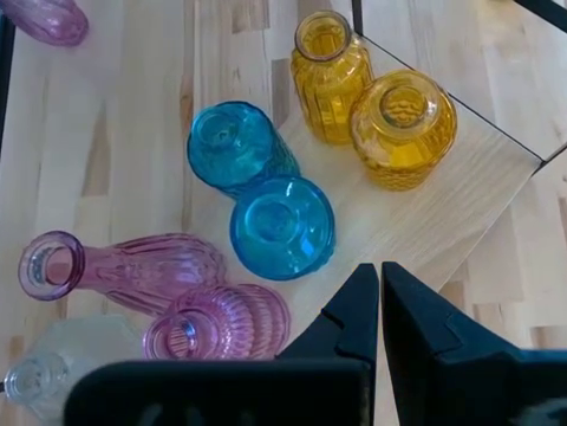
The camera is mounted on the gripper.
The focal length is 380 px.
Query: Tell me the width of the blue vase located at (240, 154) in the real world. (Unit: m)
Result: Around 0.06 meters across.
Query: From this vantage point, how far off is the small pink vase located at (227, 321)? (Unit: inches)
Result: Approximately 9 inches.
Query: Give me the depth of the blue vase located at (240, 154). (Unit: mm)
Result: It's 249 millimeters away.
